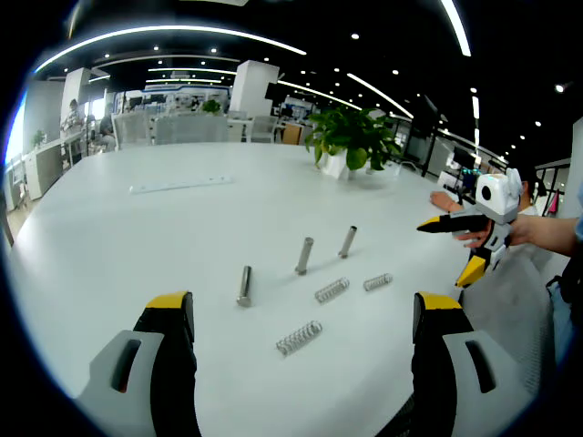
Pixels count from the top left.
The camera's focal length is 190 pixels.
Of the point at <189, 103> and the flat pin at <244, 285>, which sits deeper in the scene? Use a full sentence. Given the point at <189, 103> and the flat pin at <244, 285>, the farther one from the lens is the point at <189, 103>.
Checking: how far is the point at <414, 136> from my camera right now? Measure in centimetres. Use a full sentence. Measured from the camera, the point at <414, 136> is 491.2 centimetres away.
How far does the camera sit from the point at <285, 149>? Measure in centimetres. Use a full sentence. Looking through the camera, the point at <285, 149> is about 107.4 centimetres away.
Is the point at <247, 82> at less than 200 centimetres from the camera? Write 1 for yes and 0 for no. 0
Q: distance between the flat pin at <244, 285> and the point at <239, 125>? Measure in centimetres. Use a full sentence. Between the flat pin at <244, 285> and the point at <239, 125>, the distance is 309.7 centimetres.
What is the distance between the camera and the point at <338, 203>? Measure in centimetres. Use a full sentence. Along the camera's viewing axis, the point at <338, 203> is 51.5 centimetres out.
